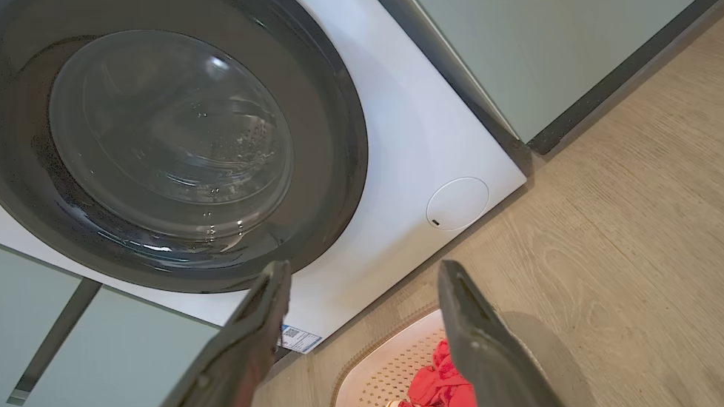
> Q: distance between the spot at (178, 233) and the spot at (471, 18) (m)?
0.529 m
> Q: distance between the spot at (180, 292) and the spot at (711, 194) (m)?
0.806 m
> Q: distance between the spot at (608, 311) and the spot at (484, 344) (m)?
0.503 m
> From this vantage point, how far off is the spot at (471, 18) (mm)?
473 mm
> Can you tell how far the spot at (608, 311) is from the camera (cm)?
47.0 cm
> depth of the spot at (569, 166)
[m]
0.623 m
